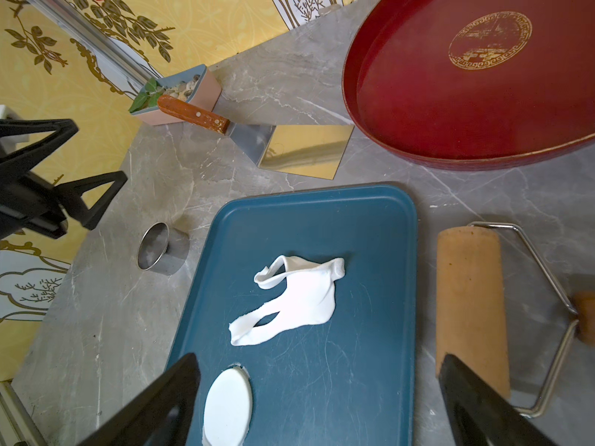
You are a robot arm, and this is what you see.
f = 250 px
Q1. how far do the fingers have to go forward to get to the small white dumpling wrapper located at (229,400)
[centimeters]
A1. 8.4 cm

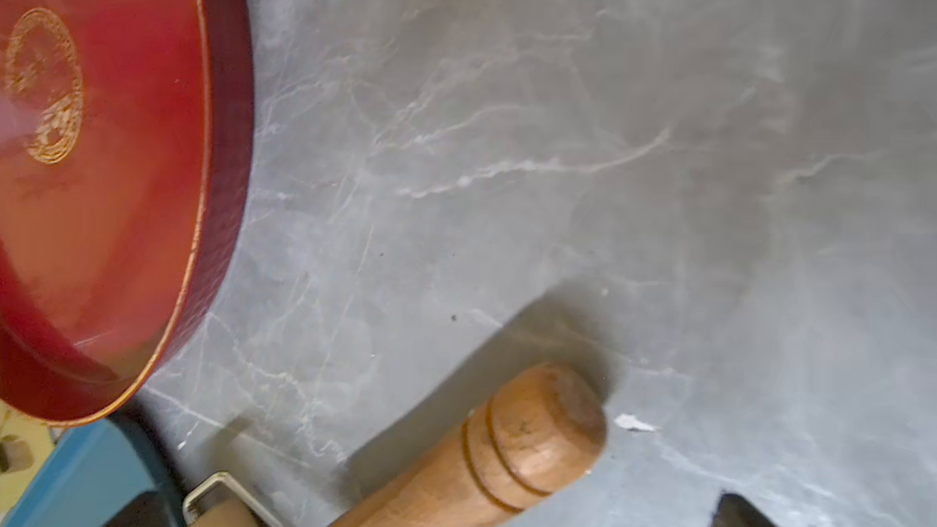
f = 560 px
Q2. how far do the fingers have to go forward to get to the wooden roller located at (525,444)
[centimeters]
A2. 4.2 cm

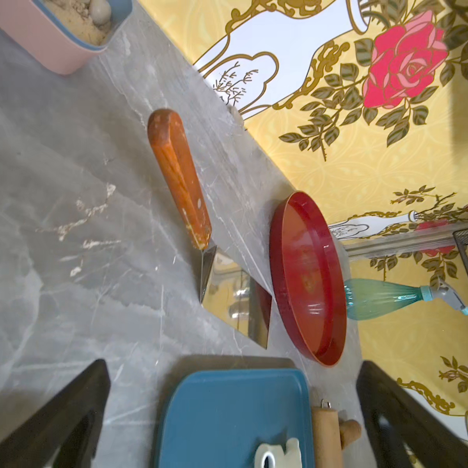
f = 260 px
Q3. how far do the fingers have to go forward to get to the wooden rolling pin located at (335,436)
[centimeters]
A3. 14.3 cm

